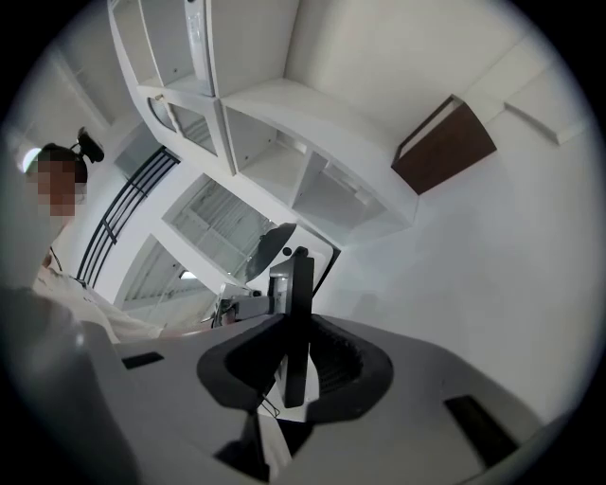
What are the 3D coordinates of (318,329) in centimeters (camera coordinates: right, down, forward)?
(1.3, 6.1, 9.4)

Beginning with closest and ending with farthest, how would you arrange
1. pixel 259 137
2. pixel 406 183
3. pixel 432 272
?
1. pixel 432 272
2. pixel 406 183
3. pixel 259 137

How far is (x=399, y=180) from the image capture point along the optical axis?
0.866 ft

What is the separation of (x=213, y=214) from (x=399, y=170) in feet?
10.109

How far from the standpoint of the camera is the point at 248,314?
19.2 cm

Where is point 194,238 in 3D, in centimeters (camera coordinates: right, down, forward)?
(-201.0, -11.1, 236.5)

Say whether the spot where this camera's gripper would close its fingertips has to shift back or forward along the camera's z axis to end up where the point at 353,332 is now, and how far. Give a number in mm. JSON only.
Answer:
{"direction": "back", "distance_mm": 33}

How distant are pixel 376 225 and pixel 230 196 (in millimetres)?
2989

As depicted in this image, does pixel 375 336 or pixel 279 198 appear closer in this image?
pixel 375 336

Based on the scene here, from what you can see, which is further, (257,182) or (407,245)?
(257,182)

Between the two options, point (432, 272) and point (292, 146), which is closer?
point (432, 272)

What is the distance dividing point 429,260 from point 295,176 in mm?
493

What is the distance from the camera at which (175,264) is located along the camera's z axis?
233.2 centimetres

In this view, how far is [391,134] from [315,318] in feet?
1.540

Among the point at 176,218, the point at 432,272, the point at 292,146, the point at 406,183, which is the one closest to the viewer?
the point at 432,272

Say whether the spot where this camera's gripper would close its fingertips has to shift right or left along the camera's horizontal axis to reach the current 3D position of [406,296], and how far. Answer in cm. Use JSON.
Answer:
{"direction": "right", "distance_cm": 16.0}

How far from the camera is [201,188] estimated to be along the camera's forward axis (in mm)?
1648

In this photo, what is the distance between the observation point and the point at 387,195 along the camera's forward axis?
0.243m

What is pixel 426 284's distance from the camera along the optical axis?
153 millimetres

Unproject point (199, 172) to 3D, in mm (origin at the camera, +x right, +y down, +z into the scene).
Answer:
(-1274, -899, 1479)

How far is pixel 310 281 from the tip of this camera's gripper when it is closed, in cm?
2.9

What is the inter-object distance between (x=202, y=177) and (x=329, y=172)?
1780mm

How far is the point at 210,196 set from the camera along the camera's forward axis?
7.243 feet

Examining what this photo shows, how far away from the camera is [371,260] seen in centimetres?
31.2

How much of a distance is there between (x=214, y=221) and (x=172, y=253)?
163.4 centimetres

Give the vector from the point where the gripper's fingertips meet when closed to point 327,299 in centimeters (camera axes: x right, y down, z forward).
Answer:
(8.2, 10.3, 27.4)

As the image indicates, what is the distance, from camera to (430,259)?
168mm
